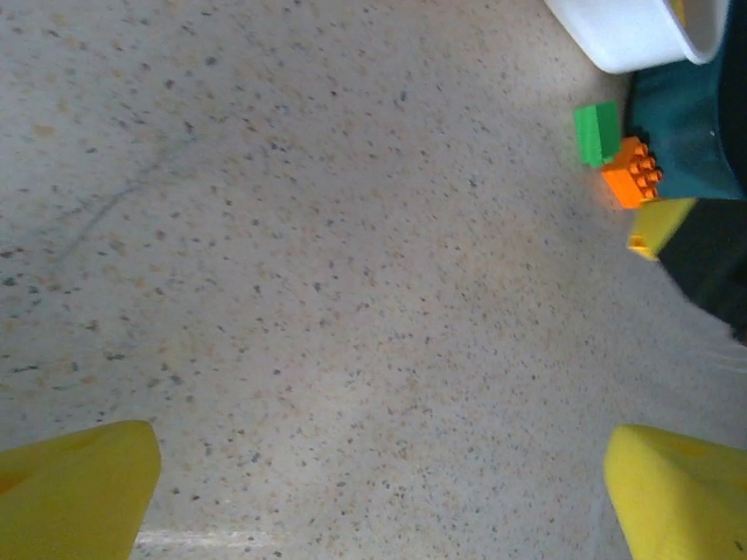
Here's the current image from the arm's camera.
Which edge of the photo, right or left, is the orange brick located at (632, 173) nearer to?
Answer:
right
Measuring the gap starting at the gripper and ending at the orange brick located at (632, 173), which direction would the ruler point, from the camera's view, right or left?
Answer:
right
